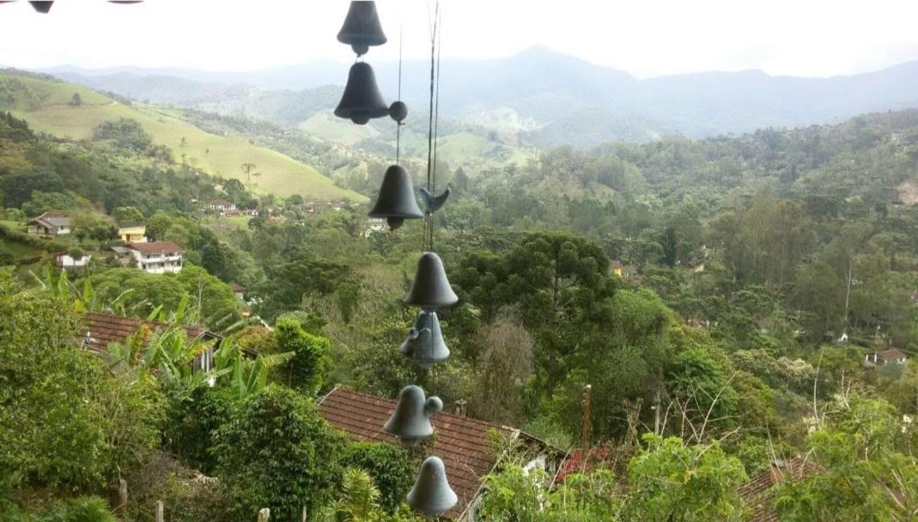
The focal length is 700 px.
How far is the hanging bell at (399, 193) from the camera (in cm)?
231.2
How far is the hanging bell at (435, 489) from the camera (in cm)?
252.5
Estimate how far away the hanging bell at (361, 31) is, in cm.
218.2
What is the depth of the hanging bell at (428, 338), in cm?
238.9
